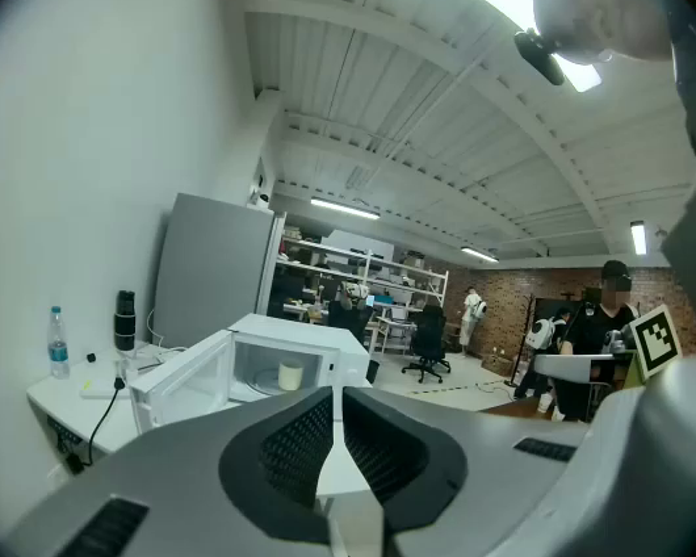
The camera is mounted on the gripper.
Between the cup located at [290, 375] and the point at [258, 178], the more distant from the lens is the point at [258, 178].
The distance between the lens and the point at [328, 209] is 4.0m.
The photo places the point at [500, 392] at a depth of 2.6m.
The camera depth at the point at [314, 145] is 2.1m.
